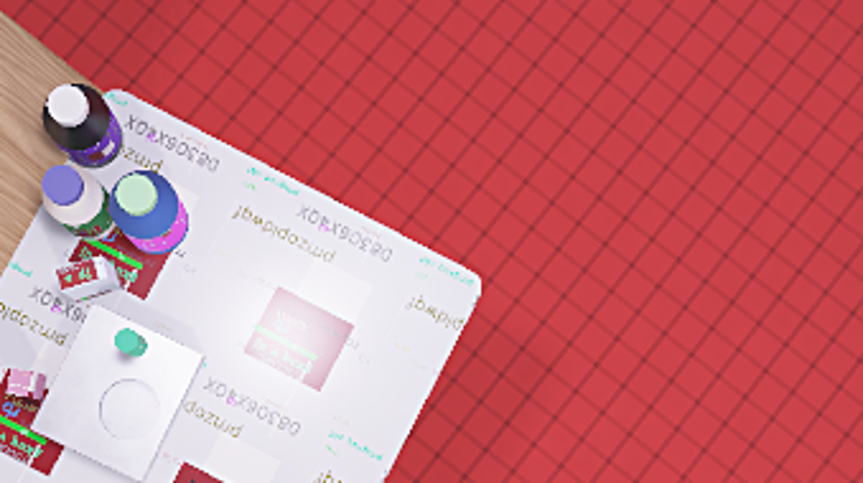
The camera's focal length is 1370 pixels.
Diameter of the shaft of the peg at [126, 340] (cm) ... 1.9 cm
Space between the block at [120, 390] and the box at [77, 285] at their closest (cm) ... 0.8 cm
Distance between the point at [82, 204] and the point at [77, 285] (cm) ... 6.9 cm
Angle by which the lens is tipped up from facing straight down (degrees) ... 10°
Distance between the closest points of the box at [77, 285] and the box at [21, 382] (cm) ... 6.8 cm
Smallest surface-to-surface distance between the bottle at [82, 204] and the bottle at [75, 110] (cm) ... 1.7 cm
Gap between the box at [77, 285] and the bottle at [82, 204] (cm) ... 2.9 cm
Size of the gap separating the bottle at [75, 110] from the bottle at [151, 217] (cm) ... 4.0 cm
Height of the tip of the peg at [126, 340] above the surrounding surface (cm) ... 5.6 cm
